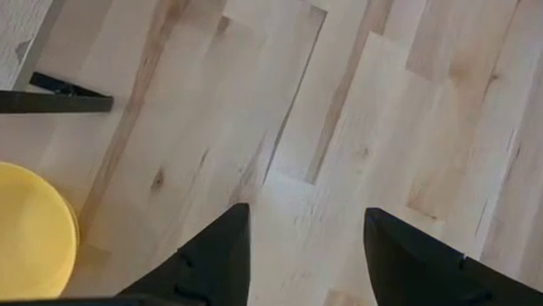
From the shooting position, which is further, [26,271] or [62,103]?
[26,271]

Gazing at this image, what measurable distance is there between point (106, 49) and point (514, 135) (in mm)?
395

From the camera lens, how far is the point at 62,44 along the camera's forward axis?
32.2 cm

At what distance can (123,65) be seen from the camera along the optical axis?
329 mm

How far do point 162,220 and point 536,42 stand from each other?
41.2 centimetres

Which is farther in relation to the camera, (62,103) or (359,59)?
(359,59)

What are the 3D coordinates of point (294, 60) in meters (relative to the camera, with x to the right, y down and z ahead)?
(0.021, -0.084, 0.353)

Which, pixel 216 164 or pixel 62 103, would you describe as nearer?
pixel 62 103

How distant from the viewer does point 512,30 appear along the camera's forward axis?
1.287 feet

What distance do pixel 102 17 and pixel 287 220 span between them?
0.235 meters

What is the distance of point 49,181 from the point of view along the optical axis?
313 millimetres

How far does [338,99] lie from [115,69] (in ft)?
0.646

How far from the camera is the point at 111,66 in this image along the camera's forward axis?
32.7 cm

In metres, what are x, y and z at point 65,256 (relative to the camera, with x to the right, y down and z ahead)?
(-0.164, 0.082, 0.307)

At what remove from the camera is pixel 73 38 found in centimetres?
32.4

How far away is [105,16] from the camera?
1.083ft

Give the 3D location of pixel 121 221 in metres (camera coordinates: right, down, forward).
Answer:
(-0.124, 0.057, 0.319)

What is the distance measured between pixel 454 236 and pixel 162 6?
34.1 centimetres

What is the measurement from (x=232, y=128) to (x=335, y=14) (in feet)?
0.478

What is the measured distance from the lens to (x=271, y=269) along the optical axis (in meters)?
0.336

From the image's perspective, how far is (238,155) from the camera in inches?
13.33
